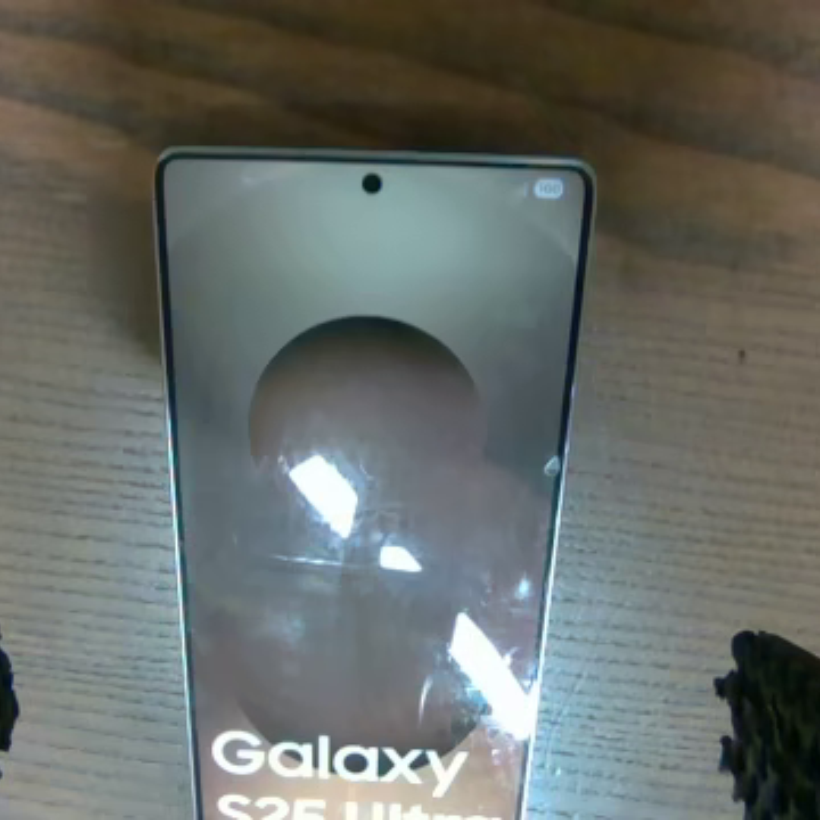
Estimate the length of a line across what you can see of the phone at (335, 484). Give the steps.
Physical size ≈ 7.6 cm
Edges: (174, 484), (561, 484)
Size in pixels = 561 − 174 = 387 px
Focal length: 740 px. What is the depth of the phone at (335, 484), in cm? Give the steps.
Depth = focal length × physical size ÷ size in pixels = 740 × 7.6 ÷ 387 = 14.5 cm
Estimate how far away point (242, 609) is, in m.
0.156
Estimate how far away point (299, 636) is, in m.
0.157
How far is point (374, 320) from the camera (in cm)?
13.6
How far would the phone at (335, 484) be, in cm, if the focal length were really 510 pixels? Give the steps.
Depth = focal length × physical size ÷ size in pixels = 510 × 7.6 ÷ 387 = 10.0 cm
